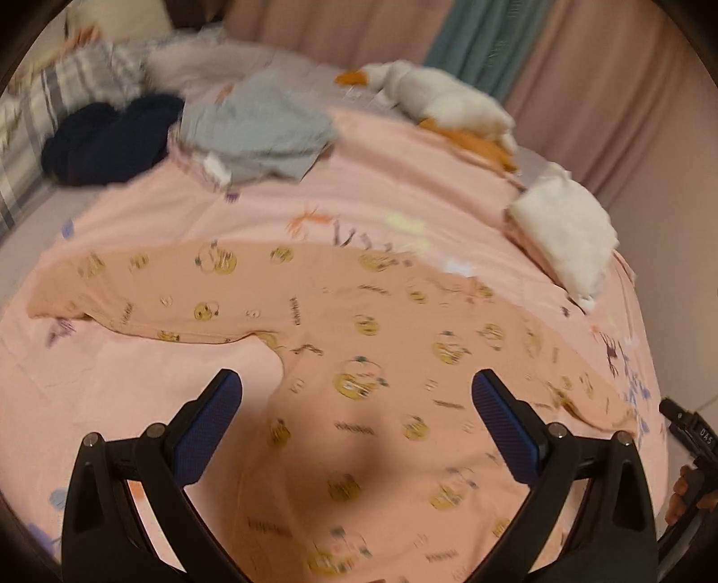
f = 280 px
Question: Looking at this photo, what's the depth of the spot at 216,183? A rough figure will do.
Answer: 13 in

Question: How much farther off is the spot at 230,94 than the spot at 292,328? A rough figure will do.
Answer: 5 in

Question: I want to know how far the spot at 202,260 is from the camera. A rough figure will do.
Answer: 10 in

Question: Range to the spot at 537,279? A rough figure will do.
Answer: 17 in

Question: Estimate depth: the spot at 168,132. A rough figure will do.
Answer: 12 in

Question: please estimate depth for the spot at 354,196
A rough figure will do.
Answer: 16 in

Question: how far between the spot at 230,94 and the spot at 354,196
A rough figure will do.
Answer: 13 in

